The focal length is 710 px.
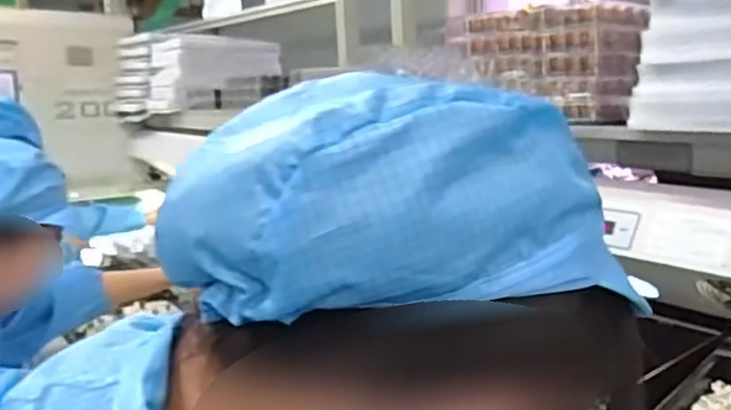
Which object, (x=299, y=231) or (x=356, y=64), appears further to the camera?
(x=356, y=64)

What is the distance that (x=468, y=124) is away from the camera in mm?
286

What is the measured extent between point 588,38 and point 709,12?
16.7 centimetres

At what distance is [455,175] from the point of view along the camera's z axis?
28.2cm

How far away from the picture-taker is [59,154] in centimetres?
239.7

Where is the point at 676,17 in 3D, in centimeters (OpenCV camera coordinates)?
(32.1, -19.4, 68.9)

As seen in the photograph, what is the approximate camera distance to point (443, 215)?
280 millimetres

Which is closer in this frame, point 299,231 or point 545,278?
point 299,231

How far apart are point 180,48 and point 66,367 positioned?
183.9cm

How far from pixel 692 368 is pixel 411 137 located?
2.134 ft

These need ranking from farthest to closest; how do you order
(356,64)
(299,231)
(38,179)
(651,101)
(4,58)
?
(4,58) → (356,64) → (38,179) → (651,101) → (299,231)

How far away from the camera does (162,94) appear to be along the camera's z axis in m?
2.196

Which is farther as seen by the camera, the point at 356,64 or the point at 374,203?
the point at 356,64

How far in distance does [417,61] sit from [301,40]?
1.223 meters

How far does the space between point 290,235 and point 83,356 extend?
0.220m

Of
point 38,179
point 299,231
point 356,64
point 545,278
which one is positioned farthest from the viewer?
point 356,64

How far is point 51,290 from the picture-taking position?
133.5cm

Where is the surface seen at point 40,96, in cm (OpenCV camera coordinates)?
(-97.9, -33.3, 235.0)

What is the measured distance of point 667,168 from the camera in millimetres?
803

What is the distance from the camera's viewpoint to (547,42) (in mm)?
840

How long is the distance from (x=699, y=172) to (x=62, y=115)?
209.1 cm

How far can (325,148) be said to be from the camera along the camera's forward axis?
0.271 m

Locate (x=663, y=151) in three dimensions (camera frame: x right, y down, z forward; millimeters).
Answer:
(359, -65, 805)
